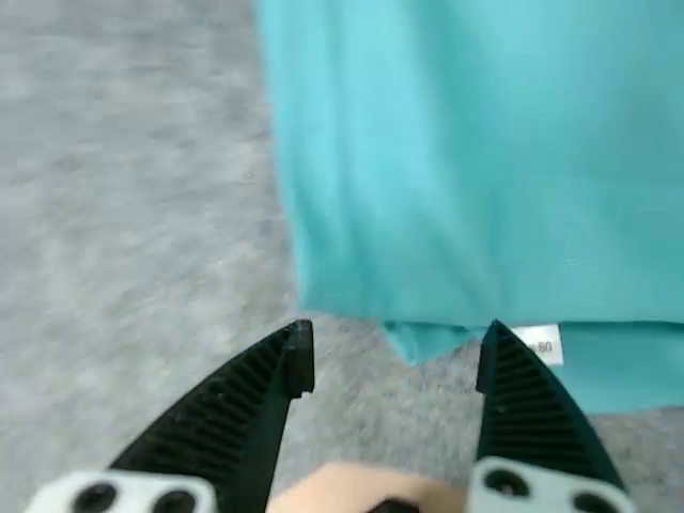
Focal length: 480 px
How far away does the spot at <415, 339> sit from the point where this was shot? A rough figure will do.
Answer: 16 cm
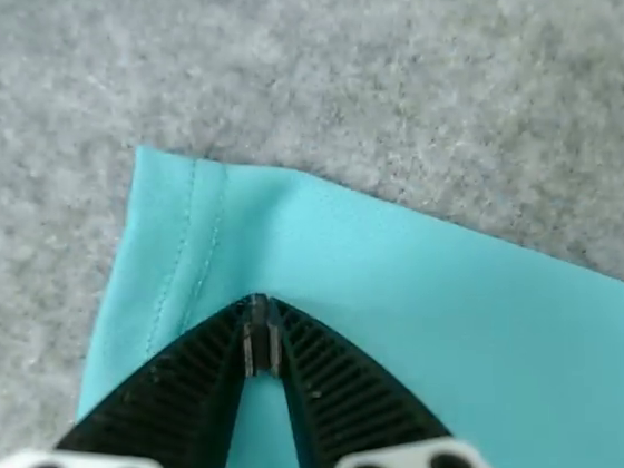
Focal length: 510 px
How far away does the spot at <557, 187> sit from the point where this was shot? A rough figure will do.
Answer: 13 cm
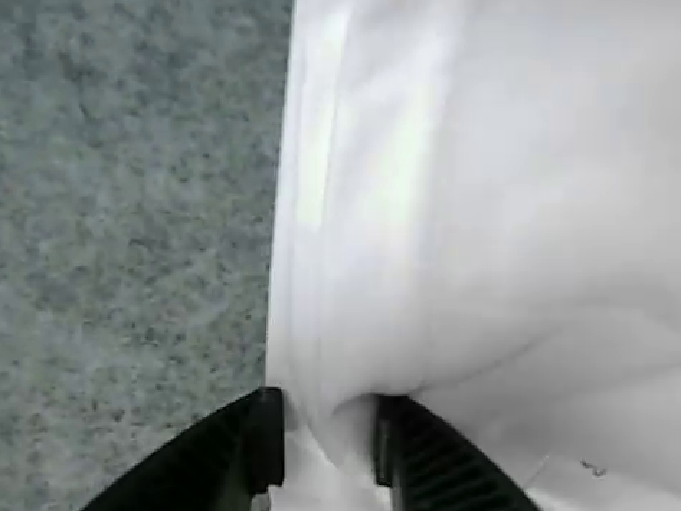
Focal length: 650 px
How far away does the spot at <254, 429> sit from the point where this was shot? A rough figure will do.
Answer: 11 cm
